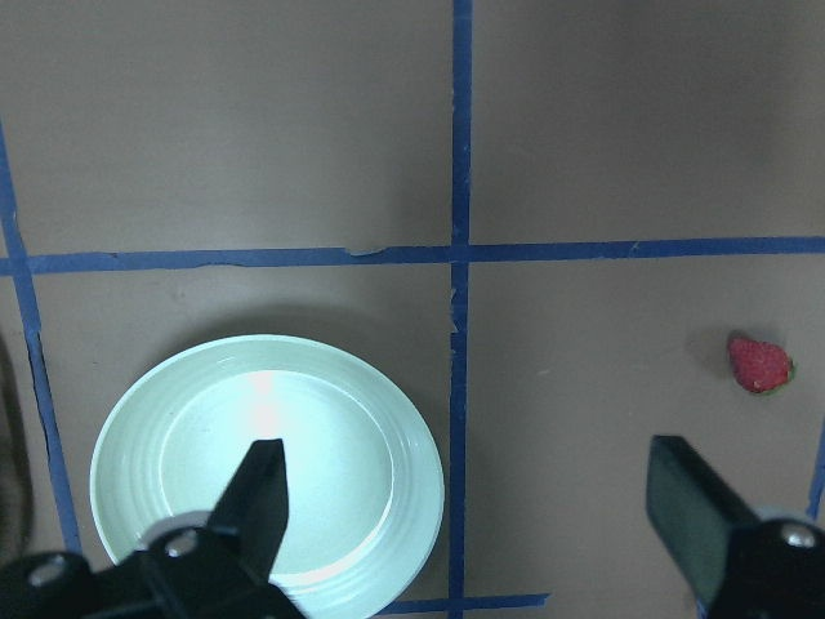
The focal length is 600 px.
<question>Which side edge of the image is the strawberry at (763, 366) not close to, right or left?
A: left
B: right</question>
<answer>A</answer>
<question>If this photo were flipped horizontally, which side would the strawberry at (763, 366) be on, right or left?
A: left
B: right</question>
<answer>A</answer>
